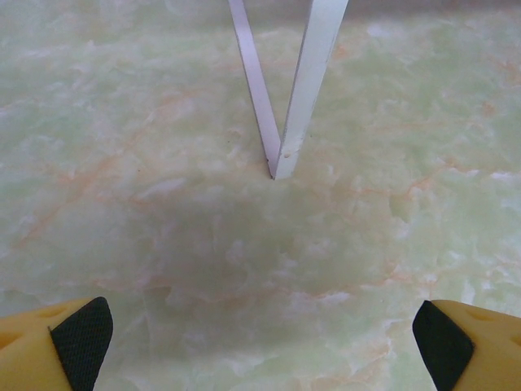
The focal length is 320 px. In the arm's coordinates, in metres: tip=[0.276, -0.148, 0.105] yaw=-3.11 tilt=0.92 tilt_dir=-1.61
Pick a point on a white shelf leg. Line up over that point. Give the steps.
White shelf leg: pixel (326, 12)
Spot straight below the gripper: (248, 312)
Error right in the image ~ 0.015 m
Error up in the image ~ 0.081 m
Image right, in the arm's axes = (cos(yaw), sin(yaw)) = (cos(-3.11), sin(-3.11)) = (-1.000, -0.032)
Image up, in the arm's axes = (-sin(yaw), cos(yaw)) = (0.032, -1.000)
Move = error right * image right + error up * image up = 0.015 * (-1.000, -0.032) + 0.081 * (0.032, -1.000) = (-0.012, -0.081) m
New position = tip + move = (0.276, -0.148) + (-0.012, -0.081) = (0.264, -0.229) m
Length of the move = sqrt((-0.012)**2 + (-0.081)**2) = 0.082 m
Lined up already (within 0.02 m)? 0.082 >= 0.02, so no
